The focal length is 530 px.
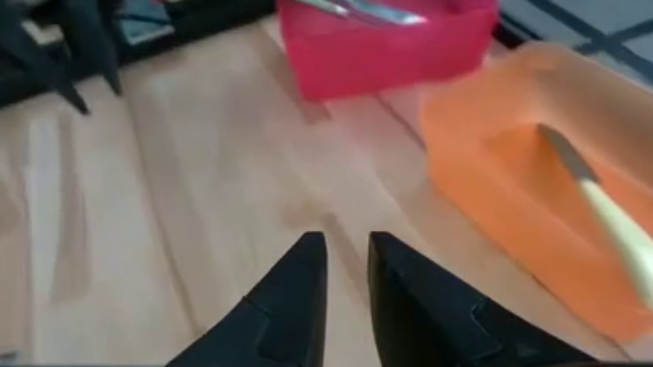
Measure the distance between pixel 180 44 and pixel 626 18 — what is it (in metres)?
1.929

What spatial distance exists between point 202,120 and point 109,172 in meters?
0.094

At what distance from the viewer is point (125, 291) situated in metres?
0.360

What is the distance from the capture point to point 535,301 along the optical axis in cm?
32.4

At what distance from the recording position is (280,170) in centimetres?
42.6

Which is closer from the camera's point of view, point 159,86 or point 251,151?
point 251,151

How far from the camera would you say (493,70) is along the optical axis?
382 mm

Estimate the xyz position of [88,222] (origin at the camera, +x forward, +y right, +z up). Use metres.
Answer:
(0.410, -0.188, -0.030)

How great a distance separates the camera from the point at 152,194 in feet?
1.388

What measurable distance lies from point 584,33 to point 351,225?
189.5 centimetres

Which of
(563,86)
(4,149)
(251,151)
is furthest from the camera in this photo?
(4,149)

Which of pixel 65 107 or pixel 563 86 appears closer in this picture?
pixel 563 86

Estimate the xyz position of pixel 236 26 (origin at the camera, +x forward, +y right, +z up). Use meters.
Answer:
(0.589, -0.101, 0.176)

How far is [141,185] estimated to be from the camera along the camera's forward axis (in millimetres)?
432

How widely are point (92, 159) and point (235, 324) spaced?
0.443 metres

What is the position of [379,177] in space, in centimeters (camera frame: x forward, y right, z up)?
(40.7, 4.0, 0.5)

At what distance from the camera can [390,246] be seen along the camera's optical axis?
0.099m

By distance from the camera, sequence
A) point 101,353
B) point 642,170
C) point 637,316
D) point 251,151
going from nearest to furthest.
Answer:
point 637,316 → point 101,353 → point 642,170 → point 251,151

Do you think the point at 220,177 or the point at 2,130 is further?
the point at 2,130

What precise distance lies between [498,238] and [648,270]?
0.112m

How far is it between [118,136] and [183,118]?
0.201 ft

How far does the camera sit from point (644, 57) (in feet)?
5.891

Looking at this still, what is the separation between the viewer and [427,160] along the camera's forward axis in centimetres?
41.4
